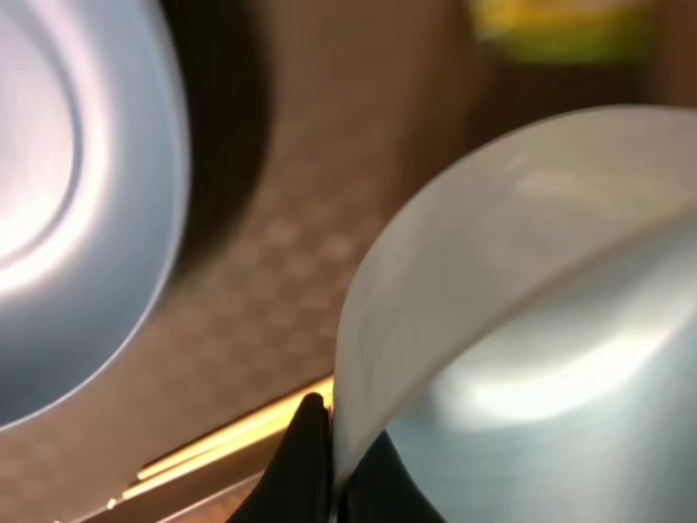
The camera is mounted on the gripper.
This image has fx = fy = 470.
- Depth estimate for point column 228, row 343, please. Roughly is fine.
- I'd estimate 22 cm.
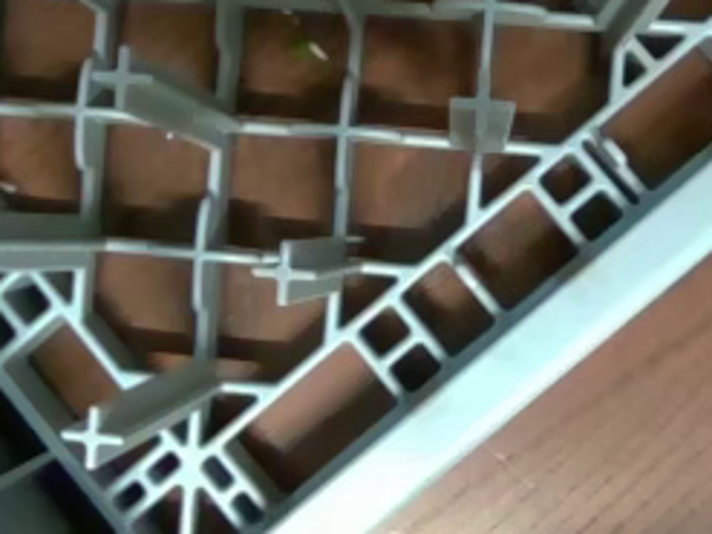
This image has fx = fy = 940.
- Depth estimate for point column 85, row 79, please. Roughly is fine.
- I'd estimate 27 cm.
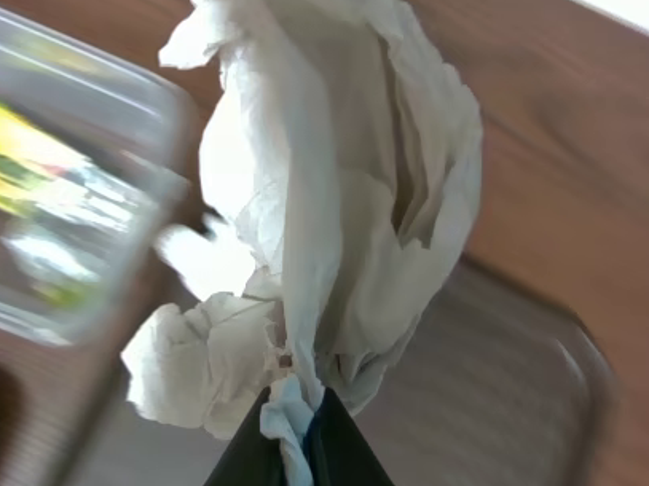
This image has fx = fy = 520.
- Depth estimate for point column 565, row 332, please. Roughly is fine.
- I'd estimate 37 cm.
